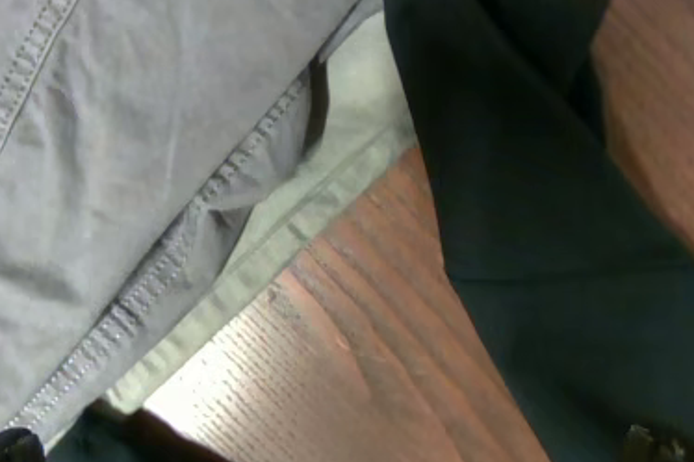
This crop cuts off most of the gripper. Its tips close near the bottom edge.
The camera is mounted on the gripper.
1. What's the sideways correction so the jaws line up with the black fabric at x=626, y=344?
Right 12.2 centimeters
2. Along the gripper's pointing direction, how far is the fingertip plane from the black fabric at x=626, y=344?
13.3 centimeters
